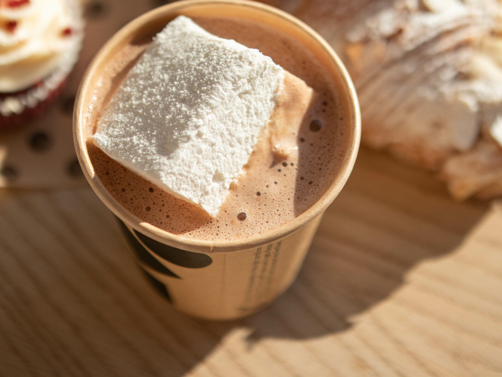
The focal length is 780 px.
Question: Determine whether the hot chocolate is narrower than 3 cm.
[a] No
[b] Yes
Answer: a

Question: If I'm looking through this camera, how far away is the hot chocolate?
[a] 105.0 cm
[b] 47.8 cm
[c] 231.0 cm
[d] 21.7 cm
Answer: d

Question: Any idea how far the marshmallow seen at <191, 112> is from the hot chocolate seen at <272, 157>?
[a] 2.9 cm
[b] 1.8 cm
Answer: a

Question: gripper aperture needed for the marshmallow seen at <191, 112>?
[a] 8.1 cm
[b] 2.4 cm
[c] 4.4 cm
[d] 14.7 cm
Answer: c

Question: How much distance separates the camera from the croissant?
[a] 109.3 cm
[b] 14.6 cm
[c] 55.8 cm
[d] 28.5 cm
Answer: d

